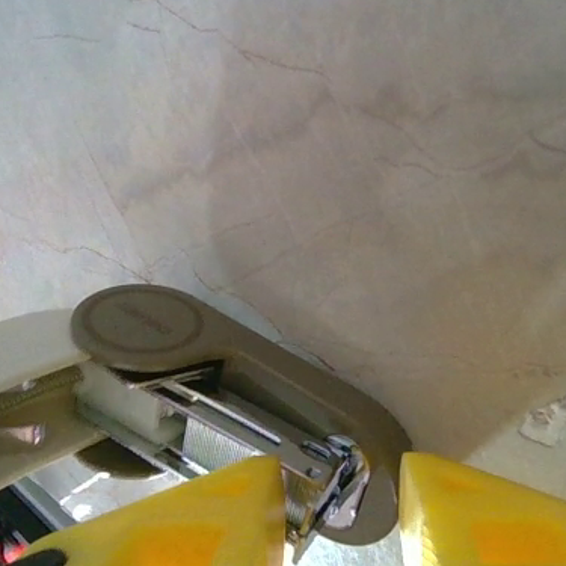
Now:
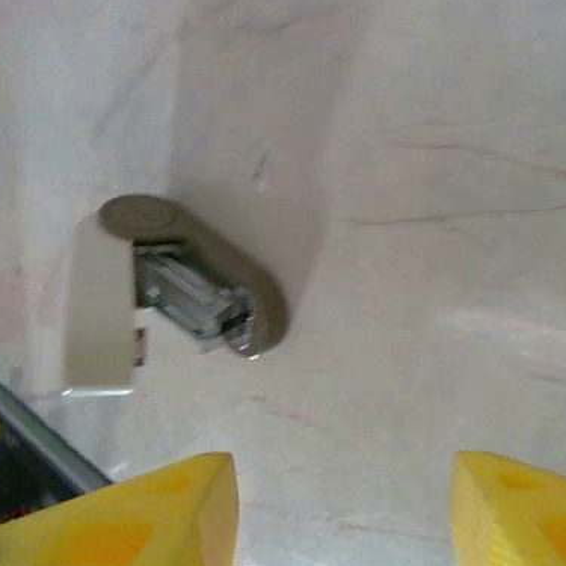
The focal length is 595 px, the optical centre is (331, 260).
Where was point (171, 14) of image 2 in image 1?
[360, 60]
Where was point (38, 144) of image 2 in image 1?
[8, 166]
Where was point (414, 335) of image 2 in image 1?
out of view
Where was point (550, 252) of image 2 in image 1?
out of view
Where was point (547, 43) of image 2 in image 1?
out of view
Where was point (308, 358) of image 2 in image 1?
out of view
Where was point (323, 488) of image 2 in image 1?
out of view
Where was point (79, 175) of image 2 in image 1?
[90, 240]
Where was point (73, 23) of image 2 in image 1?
[86, 0]
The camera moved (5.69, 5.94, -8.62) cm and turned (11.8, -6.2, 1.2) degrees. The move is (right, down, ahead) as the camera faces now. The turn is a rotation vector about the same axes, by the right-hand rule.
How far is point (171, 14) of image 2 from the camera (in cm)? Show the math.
Same point in image 1: (360, 60)
Lens distortion: small
Without the rotation = (360, 60) rotated by (-11.8, 6.2, -1.2) degrees = (420, 187)
Parallax in x = 420 − 171 = 249 px
Pixels from centre = 420 − 331 = 89 px
Depth = (focal length × move right − pixels from centre × move ahead) / parallax = (595 × 5.69 − 89 × (-8.62)) / 249 = (3385.55 − (-767.18)) / 249 = 4152.73 / 249 = 16.7 cm
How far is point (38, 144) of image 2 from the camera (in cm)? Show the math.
Same point in image 1: (8, 166)
Lens distortion: small
Without the rotation = (8, 166) rotated by (-11.8, 6.2, -1.2) degrees = (89, 297)
Parallax in y = 297 − 144 = 153 px
Pixels from centre = 297 − 260 = 37 px
Depth = (focal length × move down − pixels from centre × move ahead) / parallax = (595 × 5.94 − 37 × (-8.62)) / 153 = (3534.3 − (-318.94)) / 153 = 3853.24 / 153 = 25.2 cm
